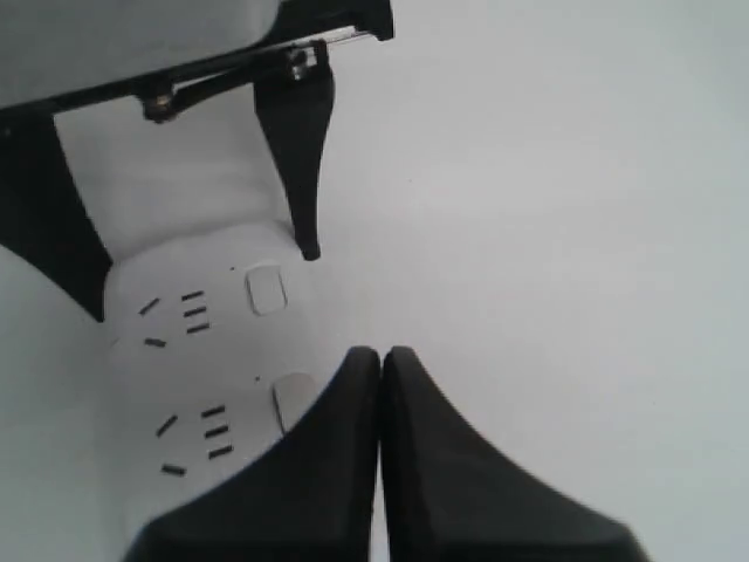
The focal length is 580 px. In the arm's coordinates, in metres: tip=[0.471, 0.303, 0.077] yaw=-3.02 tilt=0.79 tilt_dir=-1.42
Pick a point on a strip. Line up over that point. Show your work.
Strip: pixel (186, 375)
Spot straight below the gripper: (376, 459)
Gap right in the picture ≈ -0.063 m
Gap up in the picture ≈ 0.023 m
Picture right, in the arm's axes = (cos(yaw), sin(yaw)) = (cos(-3.02), sin(-3.02)) = (-0.993, -0.121)
Picture up, in the arm's axes = (-sin(yaw), cos(yaw)) = (0.121, -0.993)
Move = gap right × picture right + gap up × picture up = -0.063 × (-0.993, -0.121) + 0.023 × (0.121, -0.993) = (0.065, -0.015) m
Goal = tip + move = (0.471, 0.303) + (0.065, -0.015) = (0.536, 0.288) m
Distance to move = √(0.065² + (-0.015)²) = 0.067 m
Already lined up (within 0.02 m)? 0.067 ≥ 0.02, so no
